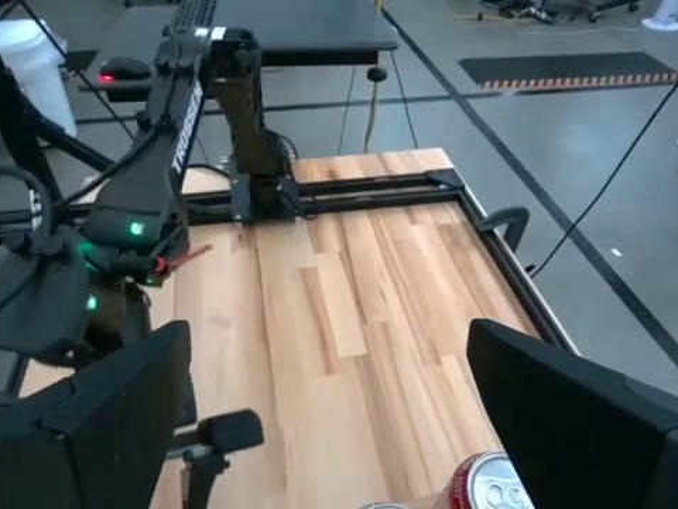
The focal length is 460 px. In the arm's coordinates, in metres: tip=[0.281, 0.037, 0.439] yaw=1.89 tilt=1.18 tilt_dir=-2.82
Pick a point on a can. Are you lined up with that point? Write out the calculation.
Can: at (485, 487)
Where the gripper would land if it went straight down: below the picture
Error right in the picture ~ 0.098 m
Error up in the picture ~ 0.035 m
Picture right, in the arm's axes = (cos(yaw), sin(yaw)) = (cos(1.89), sin(1.89)) = (-0.314, 0.949)
Picture up, in the arm's axes = (-sin(yaw), cos(yaw)) = (-0.949, -0.314)
Move = error right * picture right + error up * picture up = 0.098 * (-0.314, 0.949) + 0.035 * (-0.949, -0.314) = (-0.064, 0.082) m
Goal = tip + move = (0.281, 0.037) + (-0.064, 0.082) = (0.217, 0.119) m
Distance to move = sqrt((-0.064)**2 + 0.082**2) = 0.104 m
Lined up (within 0.02 m)? 0.104 >= 0.02, so no
